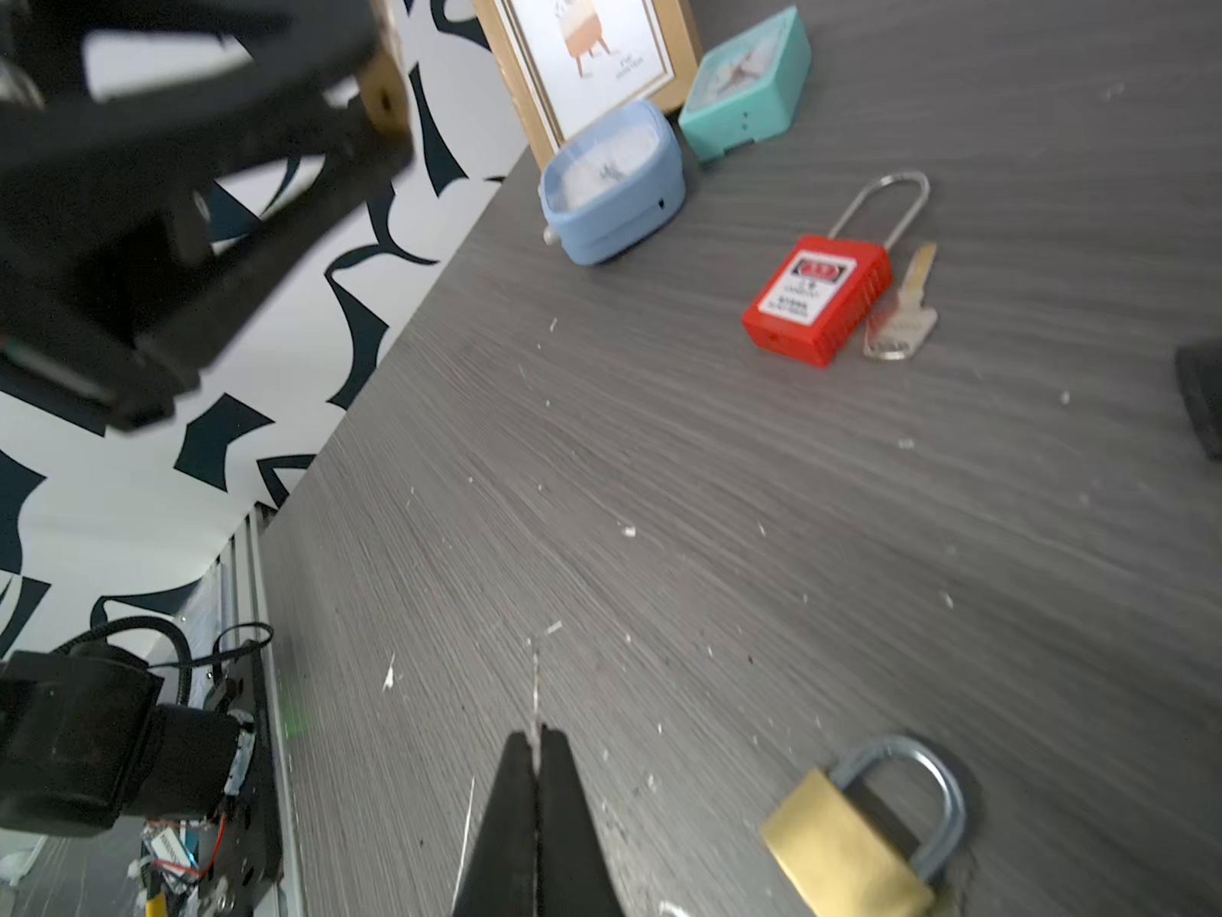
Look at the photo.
Would someone who claims the padlock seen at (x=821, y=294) lies right of the image centre be mistaken?
No
To centre the thin silver key seen at (x=897, y=329), which direction would be counterproductive to pan, right or left?
Left
Relative to the padlock, is the camera's pointing error a rightward one?
No
